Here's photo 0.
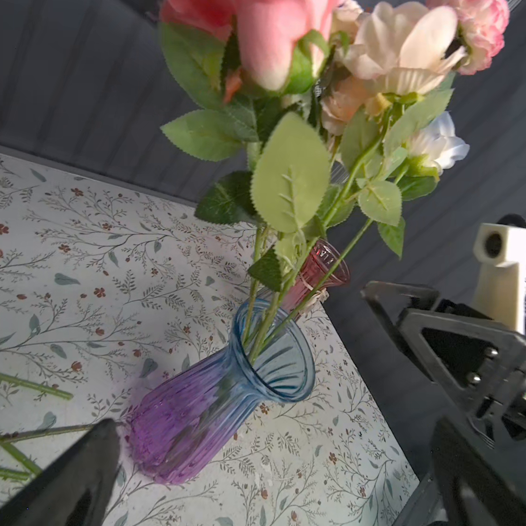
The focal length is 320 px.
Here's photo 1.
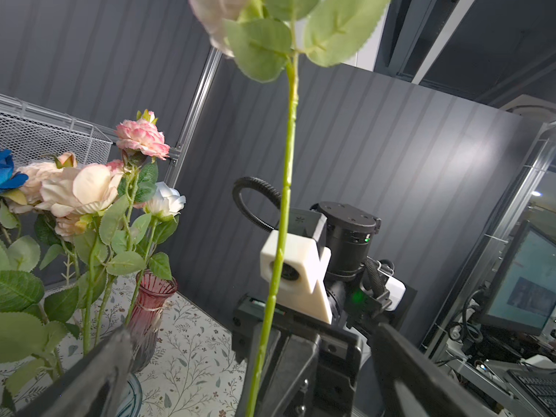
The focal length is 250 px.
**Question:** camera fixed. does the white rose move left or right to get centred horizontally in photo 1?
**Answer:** Right

